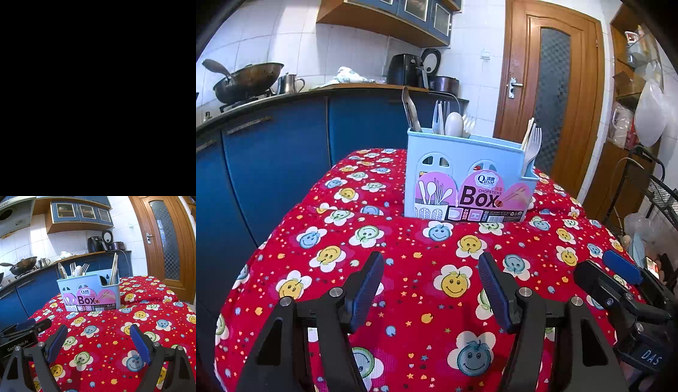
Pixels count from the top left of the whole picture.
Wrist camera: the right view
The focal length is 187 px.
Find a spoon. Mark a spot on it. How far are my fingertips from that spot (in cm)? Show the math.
Where the fingertips would meet: at (432, 255), depth: about 13.1 cm
Spoon: at (454, 124), depth: about 24.0 cm
Forward = object depth - fingertip depth = 24.0 - 13.1 = 10.9 cm
Right of the fingertips: about 2.9 cm
Down from the fingertips: about -14.8 cm
Distance = sqrt(forward^2 + right^2 + down^2) = sqrt(10.9^2 + 2.9^2 + (-14.8)^2) = 18.6 cm
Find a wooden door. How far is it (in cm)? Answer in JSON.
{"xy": [552, 100], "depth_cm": 103.9}
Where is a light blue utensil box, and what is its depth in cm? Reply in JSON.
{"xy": [469, 177], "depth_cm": 22.0}
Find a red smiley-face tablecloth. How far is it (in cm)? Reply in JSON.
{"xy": [425, 271], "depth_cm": 17.5}
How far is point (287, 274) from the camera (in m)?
0.139
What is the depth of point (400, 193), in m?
0.303
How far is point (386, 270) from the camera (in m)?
0.170
